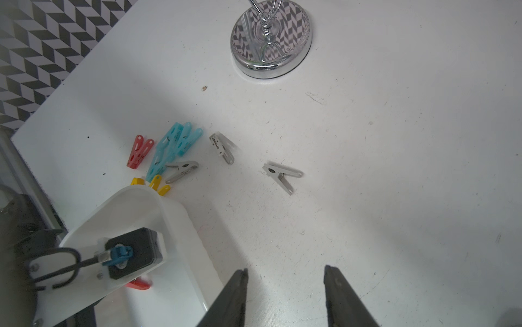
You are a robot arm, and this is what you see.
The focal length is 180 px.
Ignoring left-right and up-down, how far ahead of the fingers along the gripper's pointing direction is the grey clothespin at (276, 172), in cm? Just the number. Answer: 17
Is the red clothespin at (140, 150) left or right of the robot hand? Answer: left
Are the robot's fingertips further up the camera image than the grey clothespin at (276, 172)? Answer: no
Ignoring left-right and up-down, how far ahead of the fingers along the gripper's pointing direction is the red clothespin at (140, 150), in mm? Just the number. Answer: 226
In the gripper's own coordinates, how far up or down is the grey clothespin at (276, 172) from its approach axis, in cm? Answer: down: 3
